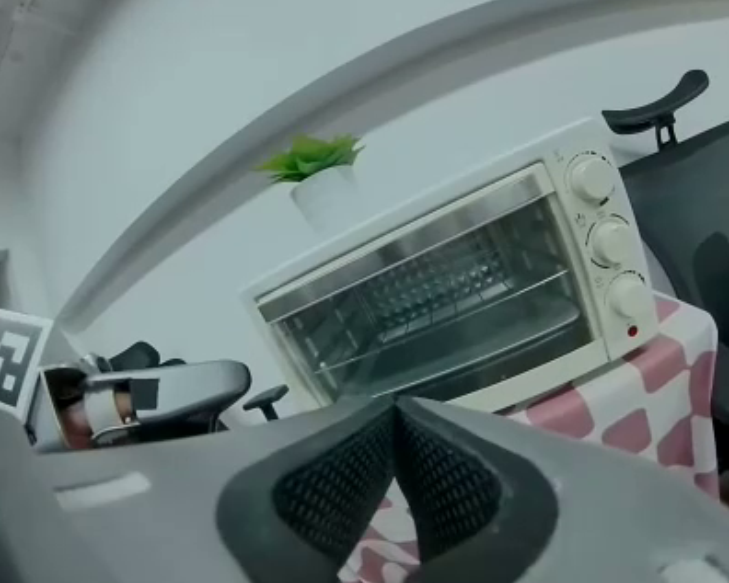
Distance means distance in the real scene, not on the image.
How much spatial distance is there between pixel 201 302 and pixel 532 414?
1.303 metres

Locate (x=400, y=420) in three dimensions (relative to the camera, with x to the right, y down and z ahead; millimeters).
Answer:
(13, 49, 100)

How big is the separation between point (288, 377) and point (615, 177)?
41.4cm

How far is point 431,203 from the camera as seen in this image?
237mm

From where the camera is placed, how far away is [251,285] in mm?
307

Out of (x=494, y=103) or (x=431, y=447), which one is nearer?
(x=431, y=447)

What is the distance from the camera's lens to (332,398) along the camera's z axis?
1.135 ft

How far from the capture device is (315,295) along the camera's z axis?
0.943 feet

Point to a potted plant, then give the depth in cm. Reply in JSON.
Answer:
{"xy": [319, 177], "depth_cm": 36.7}

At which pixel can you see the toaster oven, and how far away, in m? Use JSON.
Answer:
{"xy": [451, 289], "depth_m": 0.496}

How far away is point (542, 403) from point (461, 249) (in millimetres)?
290

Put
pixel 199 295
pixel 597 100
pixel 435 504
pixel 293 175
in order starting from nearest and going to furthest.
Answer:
pixel 435 504, pixel 293 175, pixel 597 100, pixel 199 295

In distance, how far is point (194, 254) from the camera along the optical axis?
1147 millimetres

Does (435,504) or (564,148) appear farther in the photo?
(564,148)

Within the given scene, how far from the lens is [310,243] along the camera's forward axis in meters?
0.974

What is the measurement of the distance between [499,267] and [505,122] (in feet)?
1.908

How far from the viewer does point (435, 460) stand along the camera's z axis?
8.2 centimetres

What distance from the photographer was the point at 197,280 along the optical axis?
1.168m

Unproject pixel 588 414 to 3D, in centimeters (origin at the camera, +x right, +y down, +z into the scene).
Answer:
(24.2, 14.3, 24.1)
